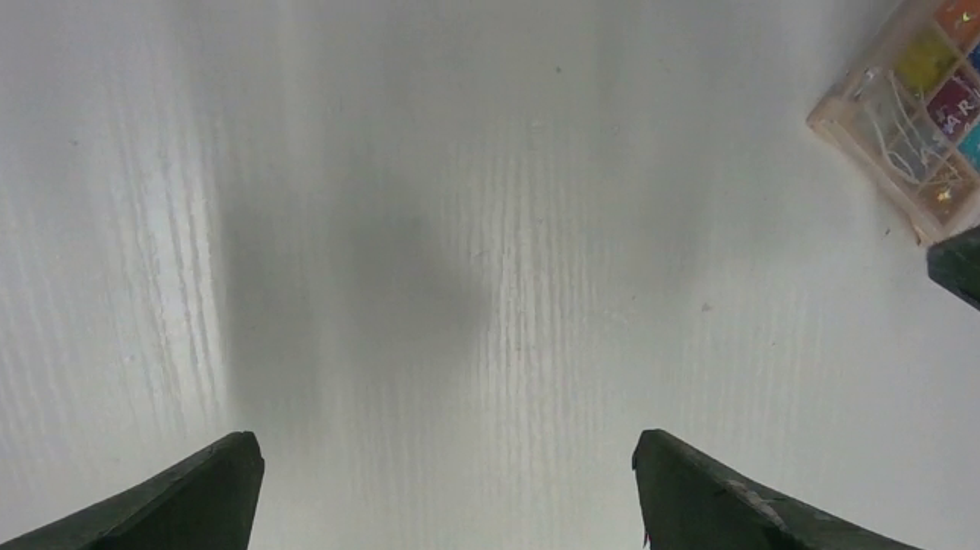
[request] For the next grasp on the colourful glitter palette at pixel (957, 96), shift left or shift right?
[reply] Confirmed: right.
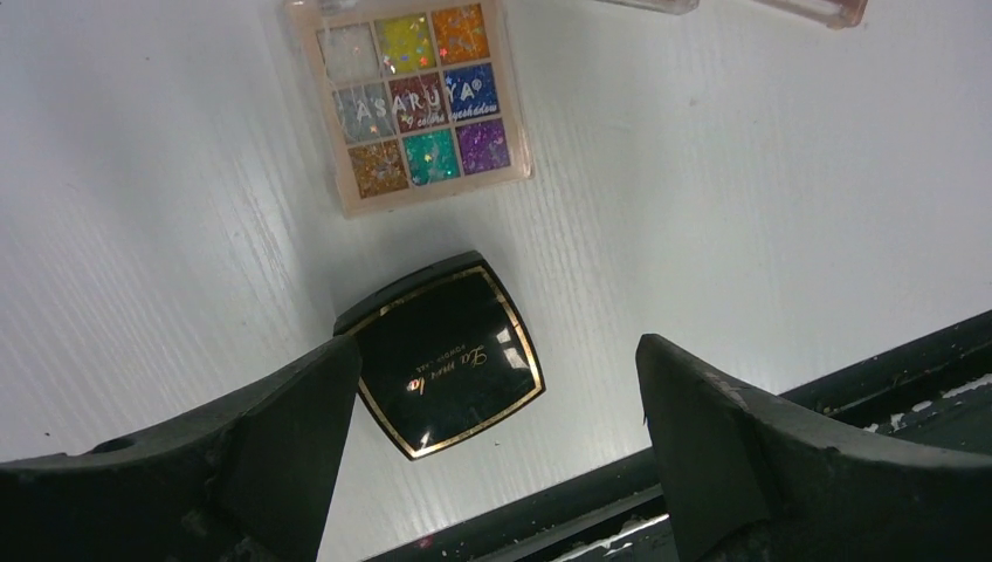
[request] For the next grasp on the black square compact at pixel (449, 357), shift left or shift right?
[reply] Confirmed: left.
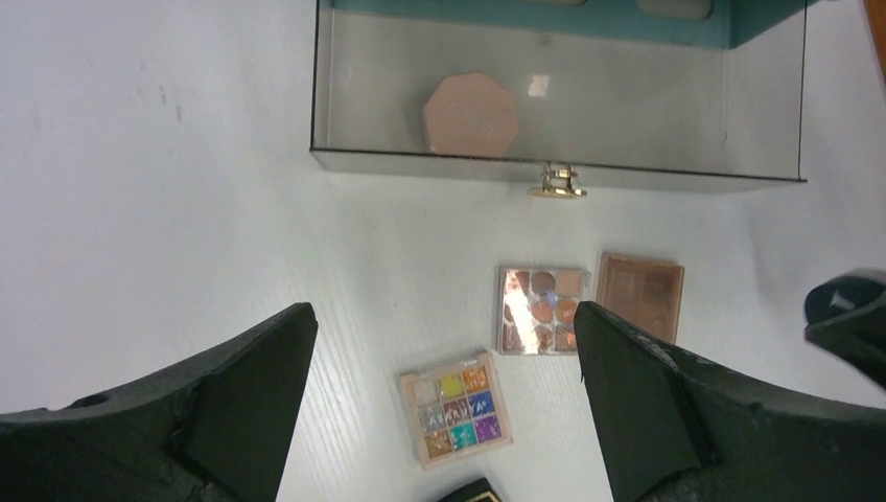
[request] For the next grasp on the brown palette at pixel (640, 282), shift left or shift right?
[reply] Confirmed: right.
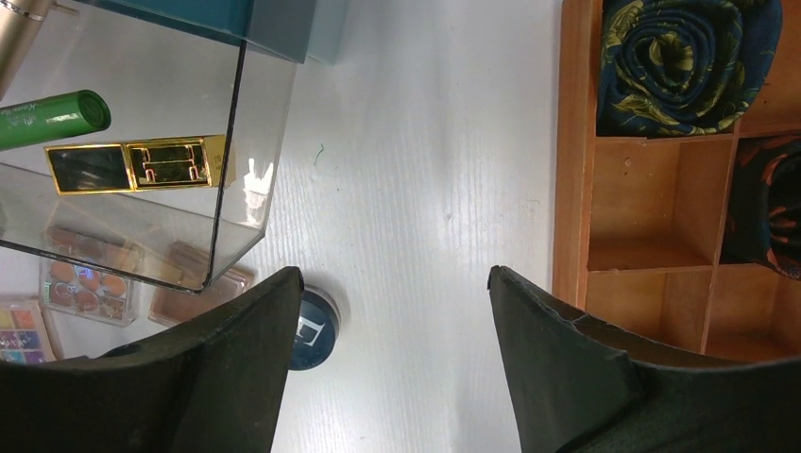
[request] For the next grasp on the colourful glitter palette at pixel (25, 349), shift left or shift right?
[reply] Confirmed: left.
